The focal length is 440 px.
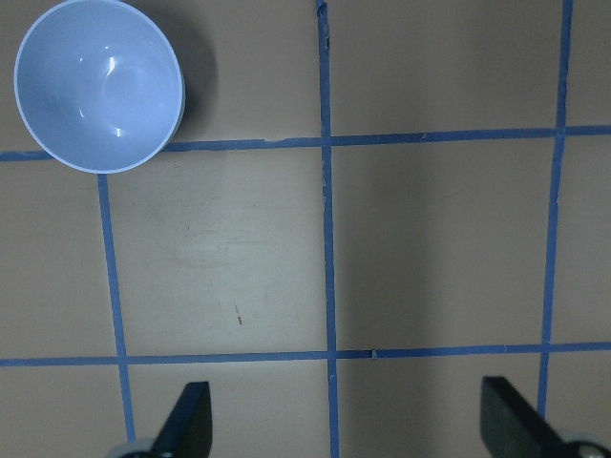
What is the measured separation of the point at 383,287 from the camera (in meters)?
0.490

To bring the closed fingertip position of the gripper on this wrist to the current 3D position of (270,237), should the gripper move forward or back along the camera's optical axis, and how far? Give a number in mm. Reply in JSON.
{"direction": "forward", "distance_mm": 321}

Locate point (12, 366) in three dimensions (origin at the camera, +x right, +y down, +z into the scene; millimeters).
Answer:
(-344, 159, 514)

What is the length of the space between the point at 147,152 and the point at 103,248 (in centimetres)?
14.0

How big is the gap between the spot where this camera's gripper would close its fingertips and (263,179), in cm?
33.5

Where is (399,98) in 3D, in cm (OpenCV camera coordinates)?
(9.4, -13.5, 45.3)

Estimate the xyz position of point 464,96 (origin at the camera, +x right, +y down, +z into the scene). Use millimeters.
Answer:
(160, -137, 452)

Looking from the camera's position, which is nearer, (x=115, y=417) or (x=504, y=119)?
(x=504, y=119)

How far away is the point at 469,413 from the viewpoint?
0.516 metres

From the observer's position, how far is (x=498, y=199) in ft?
1.542

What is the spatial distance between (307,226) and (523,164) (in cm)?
23.5

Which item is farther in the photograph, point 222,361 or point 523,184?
point 222,361

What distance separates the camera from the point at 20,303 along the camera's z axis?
0.499 metres

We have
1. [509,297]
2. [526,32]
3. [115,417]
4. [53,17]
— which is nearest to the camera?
[53,17]

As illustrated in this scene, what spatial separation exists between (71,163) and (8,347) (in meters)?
0.262

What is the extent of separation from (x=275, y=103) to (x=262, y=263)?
171 millimetres

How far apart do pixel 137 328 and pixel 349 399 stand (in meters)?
0.257

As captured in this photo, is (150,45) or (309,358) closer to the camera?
(150,45)

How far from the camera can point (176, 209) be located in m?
0.478

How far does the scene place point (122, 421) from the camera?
52.5cm

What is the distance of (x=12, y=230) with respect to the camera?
483mm

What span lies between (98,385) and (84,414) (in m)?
0.044

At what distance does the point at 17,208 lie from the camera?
1.570 ft

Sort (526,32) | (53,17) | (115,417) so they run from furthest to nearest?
(115,417), (526,32), (53,17)

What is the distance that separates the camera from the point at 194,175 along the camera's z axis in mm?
471

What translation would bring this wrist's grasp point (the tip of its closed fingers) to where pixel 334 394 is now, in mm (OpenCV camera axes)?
(18, 133, 354)

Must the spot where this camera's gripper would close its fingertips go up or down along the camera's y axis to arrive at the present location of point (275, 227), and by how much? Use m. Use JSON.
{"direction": "up", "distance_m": 0.061}
